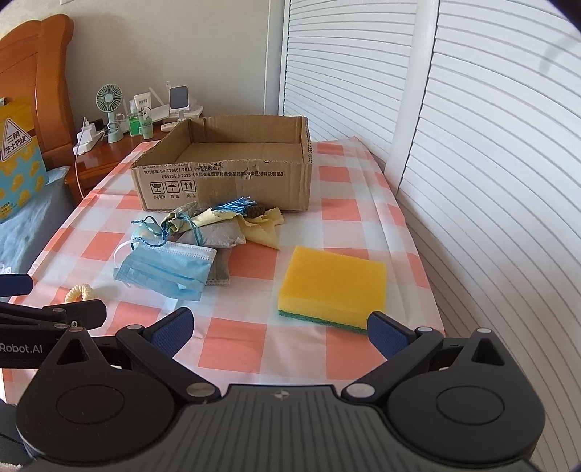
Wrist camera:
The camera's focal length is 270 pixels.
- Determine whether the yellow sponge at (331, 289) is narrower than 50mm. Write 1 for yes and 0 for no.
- 0
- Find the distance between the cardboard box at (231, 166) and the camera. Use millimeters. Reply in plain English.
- 324mm or so.
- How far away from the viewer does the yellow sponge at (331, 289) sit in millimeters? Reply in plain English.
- Maybe 241mm.
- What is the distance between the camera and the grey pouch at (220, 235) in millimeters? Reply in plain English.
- Roughly 282mm from the viewpoint.
